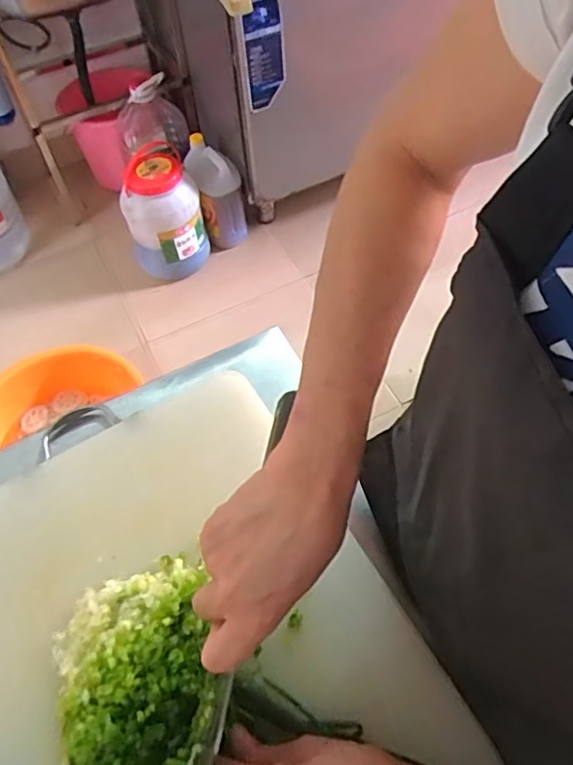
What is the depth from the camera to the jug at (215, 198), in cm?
175.7
